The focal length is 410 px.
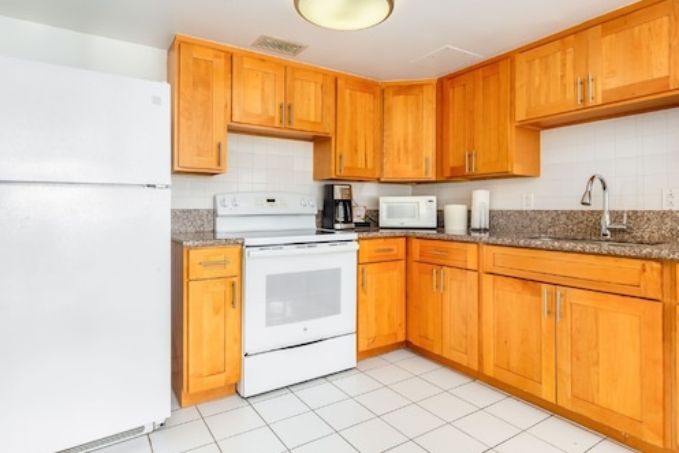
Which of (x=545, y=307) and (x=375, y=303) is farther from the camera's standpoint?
(x=375, y=303)

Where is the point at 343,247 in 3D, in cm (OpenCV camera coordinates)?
(3, 13, 269)

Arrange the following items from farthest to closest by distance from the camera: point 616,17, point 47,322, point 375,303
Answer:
point 375,303, point 616,17, point 47,322

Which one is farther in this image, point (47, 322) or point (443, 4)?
point (443, 4)

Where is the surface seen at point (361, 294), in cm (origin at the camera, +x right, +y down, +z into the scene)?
(16, 46, 283)

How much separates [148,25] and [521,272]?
8.32ft

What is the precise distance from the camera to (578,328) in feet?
6.50

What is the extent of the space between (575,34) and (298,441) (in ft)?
8.57

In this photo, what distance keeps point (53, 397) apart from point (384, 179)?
2481 millimetres

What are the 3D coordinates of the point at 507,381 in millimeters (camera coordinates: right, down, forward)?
(955, 873, 2332)

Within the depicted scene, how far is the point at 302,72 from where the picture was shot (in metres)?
2.94

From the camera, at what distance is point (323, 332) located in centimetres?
263

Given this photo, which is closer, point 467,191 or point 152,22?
point 152,22

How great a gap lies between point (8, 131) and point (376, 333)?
90.1 inches

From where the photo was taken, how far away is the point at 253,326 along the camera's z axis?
7.88ft

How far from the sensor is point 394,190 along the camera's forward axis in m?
3.74

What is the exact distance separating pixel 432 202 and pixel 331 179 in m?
0.82

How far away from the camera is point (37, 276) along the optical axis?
1.71 meters

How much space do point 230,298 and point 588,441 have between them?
75.3 inches

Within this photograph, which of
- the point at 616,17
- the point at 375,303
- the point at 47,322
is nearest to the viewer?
the point at 47,322

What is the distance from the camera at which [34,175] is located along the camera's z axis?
66.6 inches

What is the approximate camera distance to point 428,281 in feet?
9.28

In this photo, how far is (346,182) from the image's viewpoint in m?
3.47
